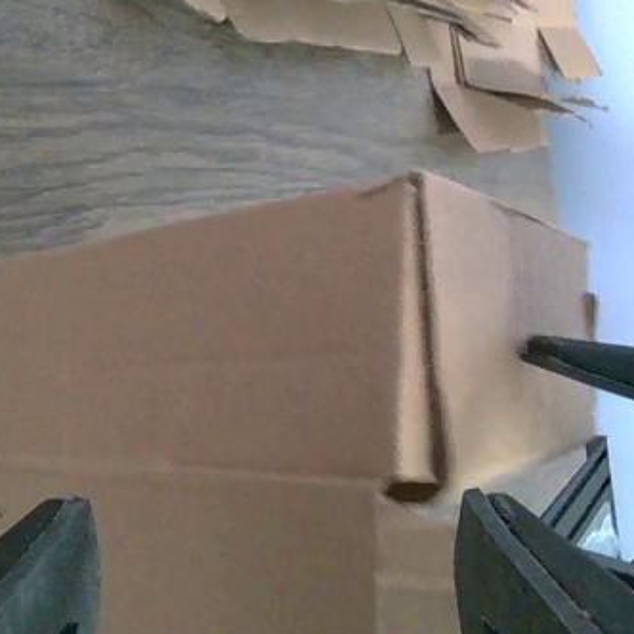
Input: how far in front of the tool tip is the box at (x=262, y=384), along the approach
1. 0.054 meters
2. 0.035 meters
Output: 2
